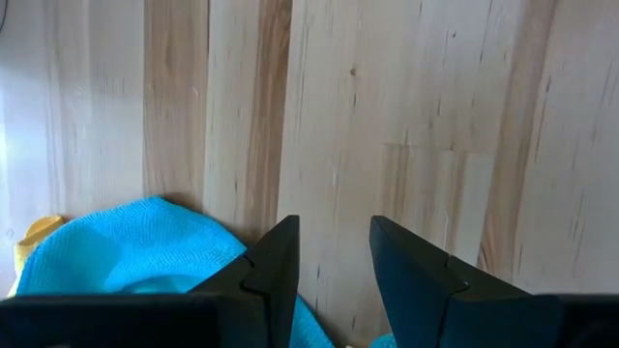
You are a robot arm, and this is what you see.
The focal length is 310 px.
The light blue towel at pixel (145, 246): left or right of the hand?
Left.

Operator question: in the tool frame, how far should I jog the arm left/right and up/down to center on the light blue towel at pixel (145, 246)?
10.4 centimeters to the left, 4.1 centimeters down.

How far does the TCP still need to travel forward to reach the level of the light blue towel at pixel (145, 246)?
5.4 centimeters.

